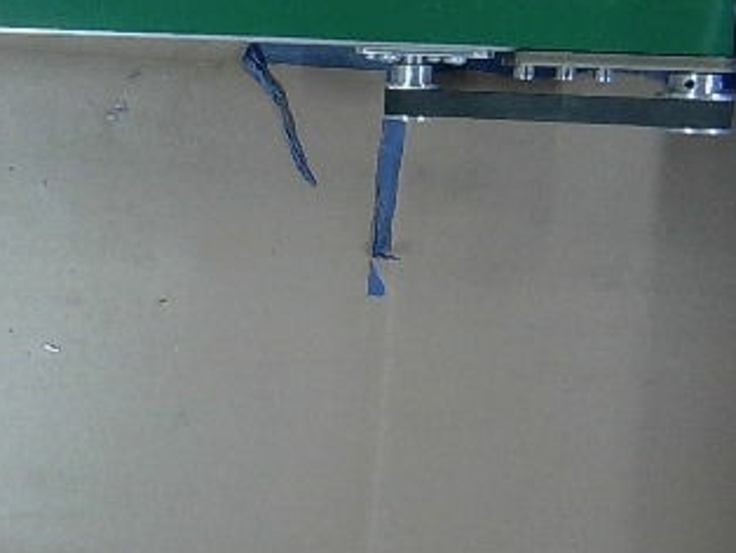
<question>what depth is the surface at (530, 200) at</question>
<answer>0.471 meters</answer>
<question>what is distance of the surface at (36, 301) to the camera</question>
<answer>0.462 meters</answer>
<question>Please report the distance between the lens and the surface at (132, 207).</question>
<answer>0.459 meters</answer>
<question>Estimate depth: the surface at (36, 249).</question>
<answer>0.459 meters</answer>
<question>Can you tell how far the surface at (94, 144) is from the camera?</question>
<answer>0.453 meters</answer>
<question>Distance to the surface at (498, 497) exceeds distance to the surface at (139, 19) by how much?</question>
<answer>0.112 meters</answer>
